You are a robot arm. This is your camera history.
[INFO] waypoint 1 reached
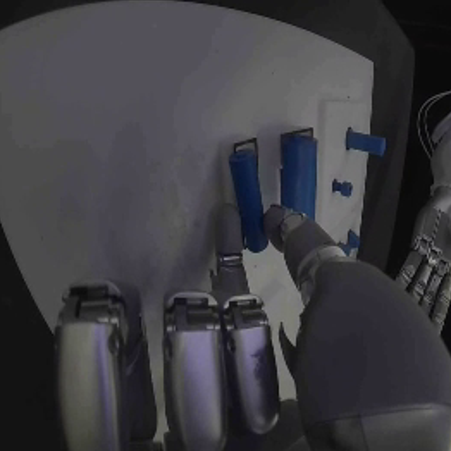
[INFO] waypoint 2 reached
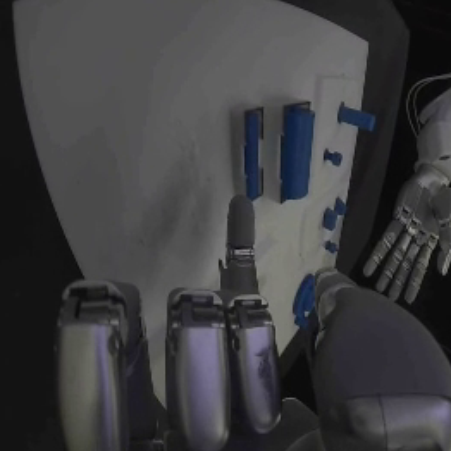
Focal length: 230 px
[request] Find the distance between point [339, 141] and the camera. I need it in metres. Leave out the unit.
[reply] 0.287
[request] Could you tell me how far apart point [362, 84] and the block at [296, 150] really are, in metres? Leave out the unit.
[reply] 0.238
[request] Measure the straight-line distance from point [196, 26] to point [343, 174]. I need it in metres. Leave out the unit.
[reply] 0.290
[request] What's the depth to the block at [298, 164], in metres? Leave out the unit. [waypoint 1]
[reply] 0.154
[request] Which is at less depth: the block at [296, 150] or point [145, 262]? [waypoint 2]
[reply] point [145, 262]
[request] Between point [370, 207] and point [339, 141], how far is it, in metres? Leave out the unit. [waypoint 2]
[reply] 0.371
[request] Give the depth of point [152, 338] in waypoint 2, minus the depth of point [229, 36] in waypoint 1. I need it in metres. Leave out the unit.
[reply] 0.025
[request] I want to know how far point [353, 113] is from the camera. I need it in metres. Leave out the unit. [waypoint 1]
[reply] 0.245
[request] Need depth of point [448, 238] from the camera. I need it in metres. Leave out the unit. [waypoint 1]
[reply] 0.245
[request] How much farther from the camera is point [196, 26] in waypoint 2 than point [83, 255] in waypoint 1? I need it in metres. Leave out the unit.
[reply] 0.021
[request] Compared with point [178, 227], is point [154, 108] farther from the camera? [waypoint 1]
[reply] No.
